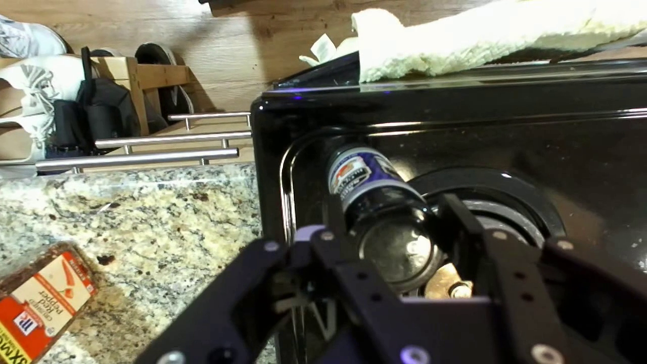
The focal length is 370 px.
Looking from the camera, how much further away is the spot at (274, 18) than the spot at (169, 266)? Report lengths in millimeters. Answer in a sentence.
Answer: The additional distance from the camera to the spot at (274, 18), beyond the spot at (169, 266), is 763 mm.
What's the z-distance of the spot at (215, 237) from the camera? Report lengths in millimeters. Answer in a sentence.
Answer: Measured from the camera, the spot at (215, 237) is 319 mm away.
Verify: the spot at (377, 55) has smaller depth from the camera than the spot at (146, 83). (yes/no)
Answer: Yes.
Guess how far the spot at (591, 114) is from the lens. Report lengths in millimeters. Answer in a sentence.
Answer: The picture puts the spot at (591, 114) at a depth of 259 mm.
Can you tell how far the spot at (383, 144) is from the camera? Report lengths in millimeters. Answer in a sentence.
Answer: Seen from the camera, the spot at (383, 144) lies at a depth of 254 mm.
